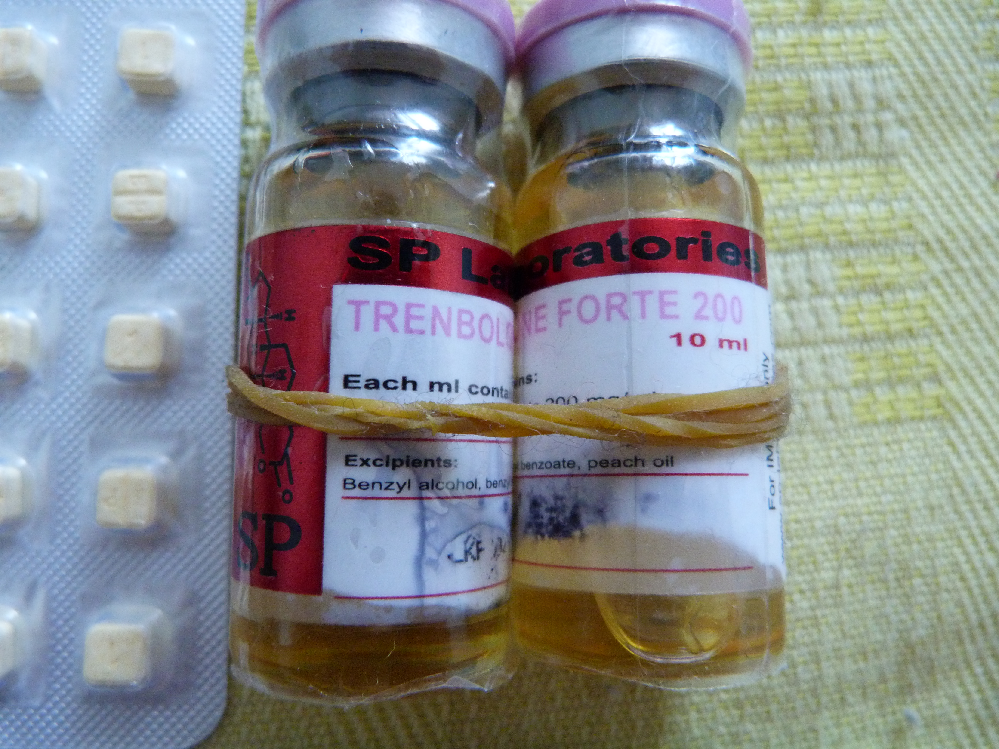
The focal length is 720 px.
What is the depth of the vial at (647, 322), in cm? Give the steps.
Edges: (651, 16), (647, 685)
Real size ≈ 6.0 cm
Size in the image = √((651 - 647)² + (685 - 16)²) = 669 px
Depth = focal length × real size / size in the image = 720 × 6.0 / 669 = 6.5 cm
